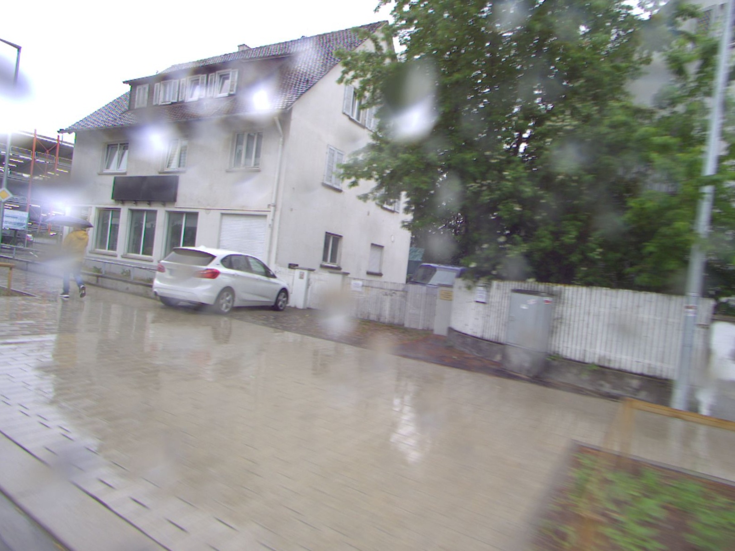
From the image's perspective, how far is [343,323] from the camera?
12394 mm

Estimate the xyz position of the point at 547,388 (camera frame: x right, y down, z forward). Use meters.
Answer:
(2.87, 1.73, 7.00)

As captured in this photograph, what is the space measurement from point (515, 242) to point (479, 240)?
2.43 ft

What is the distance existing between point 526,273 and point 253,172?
445 inches

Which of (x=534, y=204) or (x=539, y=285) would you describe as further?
(x=534, y=204)

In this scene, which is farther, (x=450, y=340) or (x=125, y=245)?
(x=125, y=245)

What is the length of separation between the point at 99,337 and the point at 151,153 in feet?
49.1

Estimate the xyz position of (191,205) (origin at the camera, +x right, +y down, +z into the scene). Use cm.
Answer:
(-695, -265, 1856)

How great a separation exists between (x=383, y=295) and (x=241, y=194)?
23.3 ft

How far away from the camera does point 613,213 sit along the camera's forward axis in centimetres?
888

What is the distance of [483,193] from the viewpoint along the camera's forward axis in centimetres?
982

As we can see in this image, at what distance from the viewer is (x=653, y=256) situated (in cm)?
760

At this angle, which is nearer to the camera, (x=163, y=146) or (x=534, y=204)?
(x=534, y=204)

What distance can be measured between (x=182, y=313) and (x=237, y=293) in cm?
141

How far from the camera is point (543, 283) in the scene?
906cm

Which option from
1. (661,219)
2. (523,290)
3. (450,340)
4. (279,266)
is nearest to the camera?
(661,219)

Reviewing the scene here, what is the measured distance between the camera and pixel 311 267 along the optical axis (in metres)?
17.4

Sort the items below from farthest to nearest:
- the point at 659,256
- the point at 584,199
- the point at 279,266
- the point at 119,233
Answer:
the point at 119,233
the point at 279,266
the point at 584,199
the point at 659,256

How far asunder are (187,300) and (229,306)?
42.4 inches

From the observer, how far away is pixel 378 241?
2120cm

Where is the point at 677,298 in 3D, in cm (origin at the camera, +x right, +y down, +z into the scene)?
(450, 32, 630)

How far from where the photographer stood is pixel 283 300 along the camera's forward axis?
548 inches

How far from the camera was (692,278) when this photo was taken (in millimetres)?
6728
